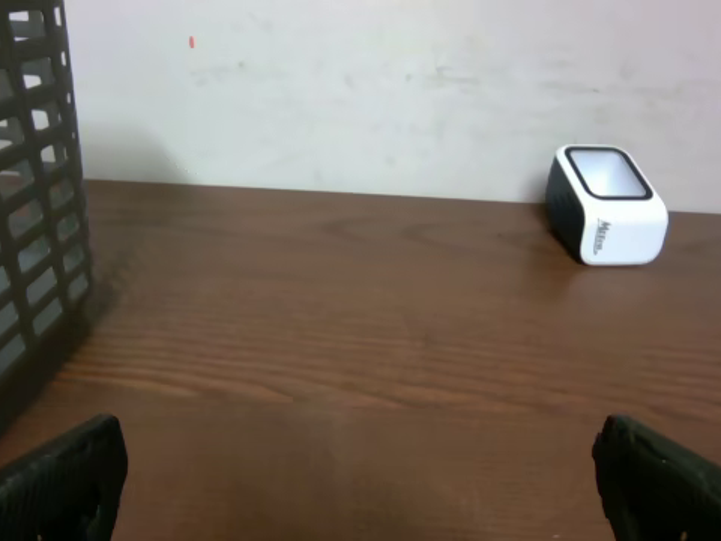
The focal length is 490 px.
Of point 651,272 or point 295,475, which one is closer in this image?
point 295,475

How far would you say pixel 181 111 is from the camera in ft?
1.89

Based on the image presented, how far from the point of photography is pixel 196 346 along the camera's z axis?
1.181 ft

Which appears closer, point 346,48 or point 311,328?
point 311,328

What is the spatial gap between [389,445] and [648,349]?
23.0cm

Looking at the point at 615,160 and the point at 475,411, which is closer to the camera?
the point at 475,411

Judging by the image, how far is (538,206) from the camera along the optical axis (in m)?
0.61

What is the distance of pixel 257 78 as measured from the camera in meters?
0.55

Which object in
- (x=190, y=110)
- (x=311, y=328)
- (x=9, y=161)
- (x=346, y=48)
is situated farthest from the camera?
(x=190, y=110)

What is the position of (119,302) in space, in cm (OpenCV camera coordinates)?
(-19.9, 2.7, 40.0)

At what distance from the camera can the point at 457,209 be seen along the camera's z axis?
23.16 inches

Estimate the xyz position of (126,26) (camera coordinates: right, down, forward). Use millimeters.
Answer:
(-258, -269, 532)

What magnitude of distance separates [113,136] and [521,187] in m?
0.51

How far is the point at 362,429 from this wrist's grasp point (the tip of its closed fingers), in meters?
0.22

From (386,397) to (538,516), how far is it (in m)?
0.11

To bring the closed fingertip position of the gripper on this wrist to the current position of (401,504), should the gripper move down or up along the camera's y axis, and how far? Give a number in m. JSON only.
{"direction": "down", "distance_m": 0.092}

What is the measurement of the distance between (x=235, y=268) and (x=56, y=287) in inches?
6.27

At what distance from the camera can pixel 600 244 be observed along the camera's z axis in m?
0.47

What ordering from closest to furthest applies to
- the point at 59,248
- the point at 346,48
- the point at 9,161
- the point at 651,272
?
the point at 9,161 → the point at 59,248 → the point at 651,272 → the point at 346,48

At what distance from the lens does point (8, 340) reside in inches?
10.78

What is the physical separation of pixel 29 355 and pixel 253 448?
6.02 inches

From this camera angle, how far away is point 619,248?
0.48 meters

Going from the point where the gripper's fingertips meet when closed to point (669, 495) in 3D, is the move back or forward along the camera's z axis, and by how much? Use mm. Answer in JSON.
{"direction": "back", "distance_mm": 22}

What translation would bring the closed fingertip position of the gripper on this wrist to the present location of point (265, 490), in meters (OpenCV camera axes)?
(-0.051, 0.086, 0.170)

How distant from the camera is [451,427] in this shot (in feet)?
1.01

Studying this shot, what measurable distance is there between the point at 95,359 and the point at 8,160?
0.15m

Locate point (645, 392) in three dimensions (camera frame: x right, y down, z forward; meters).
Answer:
(0.200, 0.086, 0.341)
